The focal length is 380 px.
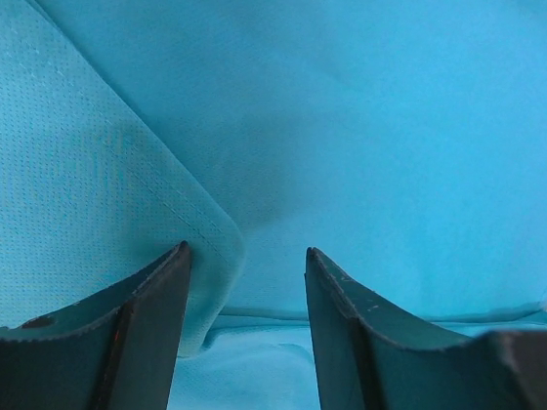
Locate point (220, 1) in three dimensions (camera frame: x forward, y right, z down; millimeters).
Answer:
(136, -19, -73)

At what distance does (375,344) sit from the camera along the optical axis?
0.200 feet

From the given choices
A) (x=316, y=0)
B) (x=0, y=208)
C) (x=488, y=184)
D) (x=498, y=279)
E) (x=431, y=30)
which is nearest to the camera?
(x=0, y=208)

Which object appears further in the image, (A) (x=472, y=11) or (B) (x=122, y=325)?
(A) (x=472, y=11)

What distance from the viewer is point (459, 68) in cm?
20.5

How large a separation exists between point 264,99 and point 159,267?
3.22 inches

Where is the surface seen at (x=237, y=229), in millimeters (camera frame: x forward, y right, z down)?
(173, -16, 11)

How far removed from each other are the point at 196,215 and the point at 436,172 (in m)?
0.144

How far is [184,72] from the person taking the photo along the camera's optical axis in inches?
5.47

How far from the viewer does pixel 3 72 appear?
114 mm

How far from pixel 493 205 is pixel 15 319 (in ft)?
0.934

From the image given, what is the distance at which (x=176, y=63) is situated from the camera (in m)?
0.136

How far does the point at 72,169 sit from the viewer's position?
0.133 metres

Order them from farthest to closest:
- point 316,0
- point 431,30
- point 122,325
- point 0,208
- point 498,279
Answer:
point 498,279 > point 431,30 > point 316,0 > point 0,208 > point 122,325

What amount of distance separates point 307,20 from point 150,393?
14.4 centimetres

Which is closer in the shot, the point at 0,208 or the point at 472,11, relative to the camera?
the point at 0,208

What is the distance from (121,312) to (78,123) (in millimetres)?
77

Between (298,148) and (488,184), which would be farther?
(488,184)

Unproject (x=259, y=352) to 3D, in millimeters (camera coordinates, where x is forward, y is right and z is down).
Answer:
(210, -8, 82)

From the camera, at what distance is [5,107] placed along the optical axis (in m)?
0.118

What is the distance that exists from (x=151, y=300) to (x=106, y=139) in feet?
0.216

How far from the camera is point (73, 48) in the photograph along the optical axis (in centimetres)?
11.9

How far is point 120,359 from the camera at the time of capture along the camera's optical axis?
0.079 meters
